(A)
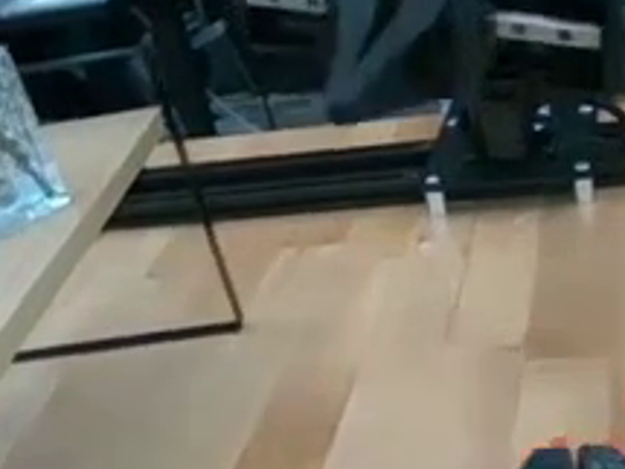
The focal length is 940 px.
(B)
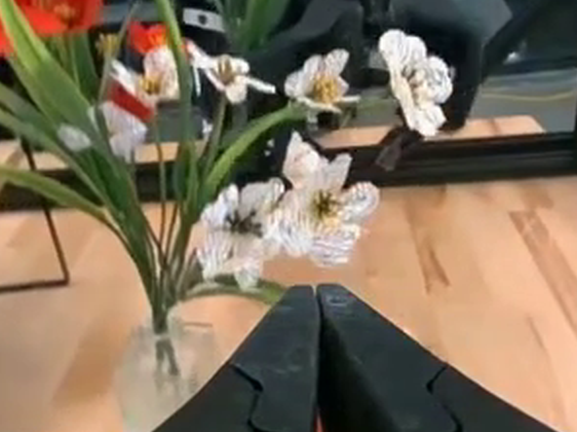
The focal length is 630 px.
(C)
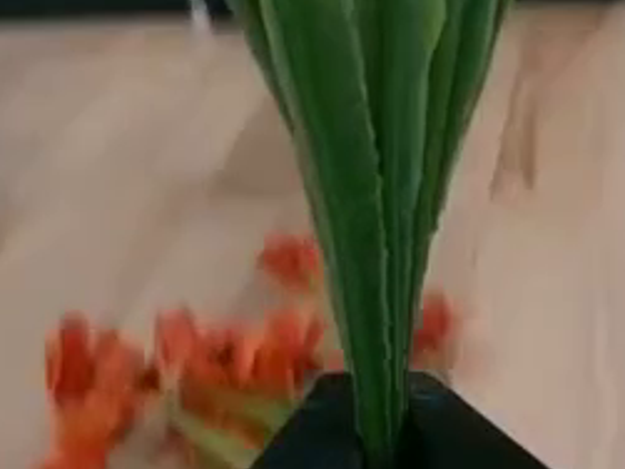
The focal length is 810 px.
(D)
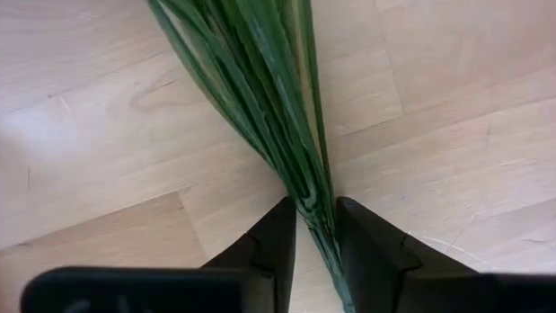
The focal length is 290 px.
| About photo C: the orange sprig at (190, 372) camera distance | 25.2 cm |
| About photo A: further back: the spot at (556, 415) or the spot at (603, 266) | The spot at (603, 266) |
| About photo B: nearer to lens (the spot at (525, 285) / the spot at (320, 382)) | The spot at (320, 382) |
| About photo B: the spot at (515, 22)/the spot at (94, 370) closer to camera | The spot at (94, 370) |
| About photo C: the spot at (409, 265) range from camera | 8.8 cm |
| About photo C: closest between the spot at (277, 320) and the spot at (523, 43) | The spot at (277, 320) |
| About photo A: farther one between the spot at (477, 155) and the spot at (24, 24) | The spot at (24, 24) |
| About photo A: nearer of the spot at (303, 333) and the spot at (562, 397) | The spot at (562, 397) |
